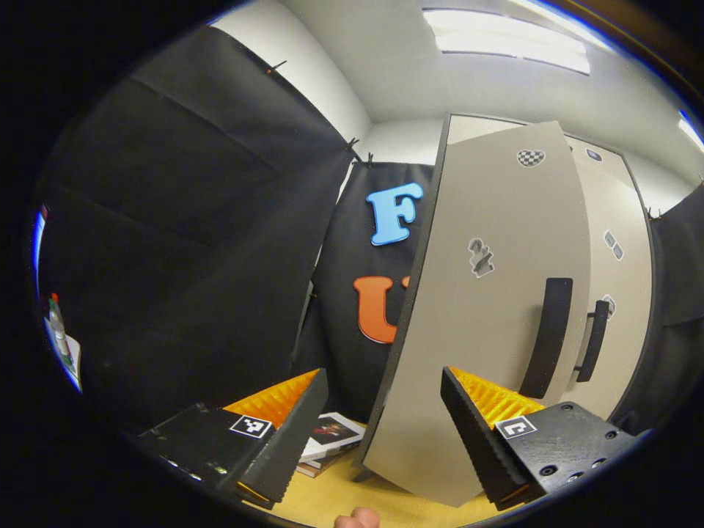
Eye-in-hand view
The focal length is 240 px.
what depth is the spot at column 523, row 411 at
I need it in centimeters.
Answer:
The spot at column 523, row 411 sits about 6.5 cm away.
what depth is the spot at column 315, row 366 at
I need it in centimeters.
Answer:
The spot at column 315, row 366 sits about 89.3 cm away.
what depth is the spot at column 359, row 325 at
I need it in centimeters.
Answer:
The spot at column 359, row 325 sits about 89.3 cm away.
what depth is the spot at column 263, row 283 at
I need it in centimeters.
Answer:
The spot at column 263, row 283 sits about 81.3 cm away.
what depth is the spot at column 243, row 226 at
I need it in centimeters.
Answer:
The spot at column 243, row 226 sits about 72.0 cm away.
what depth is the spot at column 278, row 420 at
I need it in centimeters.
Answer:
The spot at column 278, row 420 sits about 8.2 cm away.
